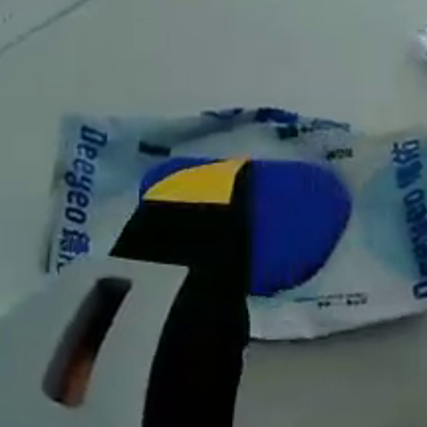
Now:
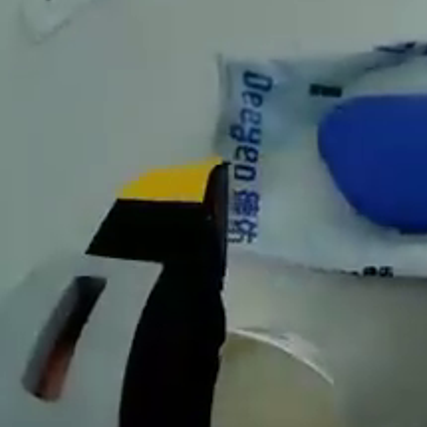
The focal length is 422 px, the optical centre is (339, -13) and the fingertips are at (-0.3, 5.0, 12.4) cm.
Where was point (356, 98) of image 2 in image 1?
[179, 158]
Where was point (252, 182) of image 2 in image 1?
[83, 224]
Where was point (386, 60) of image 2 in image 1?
[213, 124]
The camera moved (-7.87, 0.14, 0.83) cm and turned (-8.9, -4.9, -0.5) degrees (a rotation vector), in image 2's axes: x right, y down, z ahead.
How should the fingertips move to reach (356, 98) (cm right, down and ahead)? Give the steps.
In image 1: (179, 158)
Lens distortion: too large to triangulate
Depth ≈ 21.6 cm
Right of the camera = (x - centre x) × depth / focal length = (356 - 339) × 21.6 / 422 = 0.9 cm
Down from the camera = (y - centre y) × depth / focal length = (98 - (-13)) × 21.6 / 422 = 5.7 cm
From the fingertips = (right, down, depth) - fingertips = (0.9, 5.7, 21.6) - (-0.3, 5.0, 12.4) = (1.2, 0.7, 9.2) cm
If I closed now, would that point be between the fingertips? no
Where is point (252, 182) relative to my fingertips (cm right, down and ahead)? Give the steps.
In image 1: (83, 224)
Lens distortion: too large to triangulate
Depth ≈ 18.6 cm
Right of the camera ≈ -4.2 cm
Down from the camera ≈ 9.5 cm
From the fingertips = (right, down, depth) - fingertips = (-4.2, 9.5, 18.6) - (-0.3, 5.0, 12.4) = (-3.9, 4.5, 6.2) cm
If I closed now, would that point be between the fingertips? no
